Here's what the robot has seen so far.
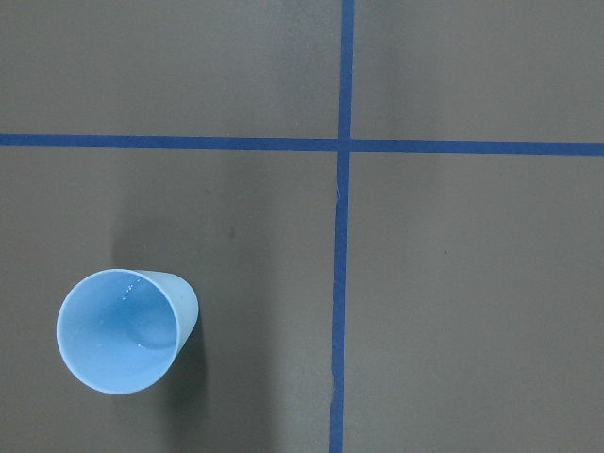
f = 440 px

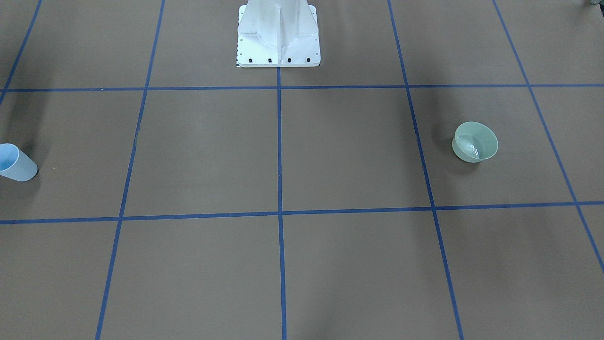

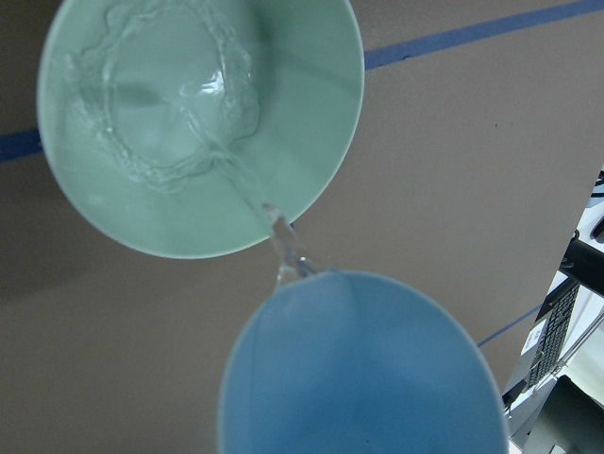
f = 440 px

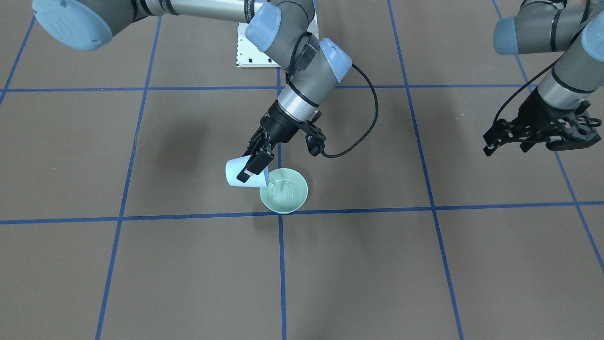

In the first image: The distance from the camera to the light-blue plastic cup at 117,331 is 33.3cm.
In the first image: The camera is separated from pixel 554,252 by 34.5cm.
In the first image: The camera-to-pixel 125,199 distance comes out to 35.3cm.
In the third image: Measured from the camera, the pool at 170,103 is 17.8cm away.
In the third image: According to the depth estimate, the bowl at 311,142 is 19.7cm from the camera.
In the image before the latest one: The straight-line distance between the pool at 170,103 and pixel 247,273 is 11.6cm.
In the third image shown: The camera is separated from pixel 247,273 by 26.1cm.
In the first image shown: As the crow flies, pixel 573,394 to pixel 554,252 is 11.4cm.
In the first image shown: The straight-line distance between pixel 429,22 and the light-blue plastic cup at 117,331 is 34.3cm.
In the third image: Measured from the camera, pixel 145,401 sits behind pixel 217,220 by 7.9cm.
